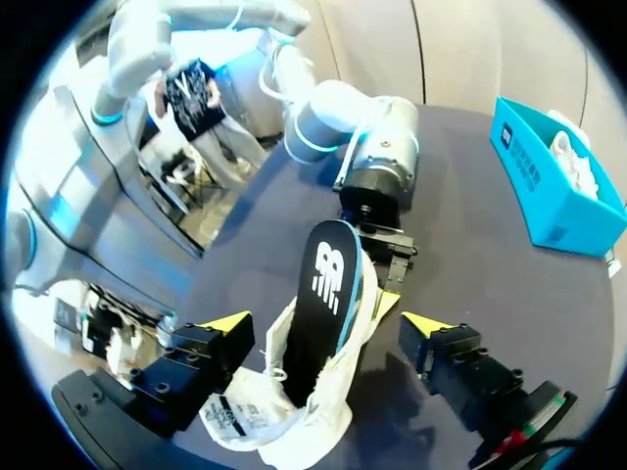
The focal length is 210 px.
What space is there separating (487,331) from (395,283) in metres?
0.154

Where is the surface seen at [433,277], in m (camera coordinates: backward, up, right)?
(-0.259, -0.051, 0.148)

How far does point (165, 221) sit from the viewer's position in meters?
0.582

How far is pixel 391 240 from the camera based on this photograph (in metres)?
0.241

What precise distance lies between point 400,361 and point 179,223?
253.5cm

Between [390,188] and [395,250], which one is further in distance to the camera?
[395,250]

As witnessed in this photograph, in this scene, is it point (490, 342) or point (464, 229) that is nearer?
point (490, 342)

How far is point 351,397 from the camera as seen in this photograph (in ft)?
0.653

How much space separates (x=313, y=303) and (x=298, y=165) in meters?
0.400

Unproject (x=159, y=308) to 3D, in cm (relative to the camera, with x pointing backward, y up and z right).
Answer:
(-56.9, -26.4, -65.3)

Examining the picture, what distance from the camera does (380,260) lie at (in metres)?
0.272

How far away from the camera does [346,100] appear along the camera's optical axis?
0.866 ft

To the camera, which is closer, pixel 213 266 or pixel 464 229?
pixel 464 229

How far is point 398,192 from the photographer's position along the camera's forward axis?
0.679ft

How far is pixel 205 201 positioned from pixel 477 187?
2.453 meters

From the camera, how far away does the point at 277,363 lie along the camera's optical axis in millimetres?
164

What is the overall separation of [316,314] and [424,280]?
169 millimetres

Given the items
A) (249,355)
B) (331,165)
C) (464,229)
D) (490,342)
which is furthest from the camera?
(331,165)

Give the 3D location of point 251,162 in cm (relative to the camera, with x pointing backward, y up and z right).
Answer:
(-167.0, 70.9, -68.5)

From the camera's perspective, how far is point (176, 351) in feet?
0.198

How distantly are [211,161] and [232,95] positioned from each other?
106.9cm

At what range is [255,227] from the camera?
40.3 cm

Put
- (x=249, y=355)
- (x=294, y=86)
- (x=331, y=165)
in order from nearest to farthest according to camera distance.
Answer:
(x=249, y=355) → (x=294, y=86) → (x=331, y=165)
